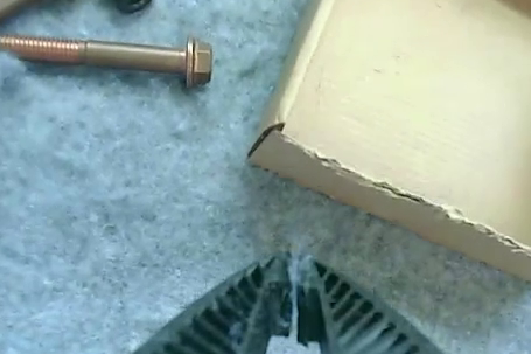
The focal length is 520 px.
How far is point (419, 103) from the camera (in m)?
0.243
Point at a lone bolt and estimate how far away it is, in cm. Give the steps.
Position in the image: (109, 54)
Endpoints: (20, 59), (211, 63)
Apparent size = √((211 - 20)² + (63 - 59)²) = 191 px
Physical size ≈ 6.8 cm
Depth = focal length · physical size / apparent size = 520 · 6.8 / 191 = 18.5 cm
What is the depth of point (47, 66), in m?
0.196
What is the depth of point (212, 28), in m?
0.218
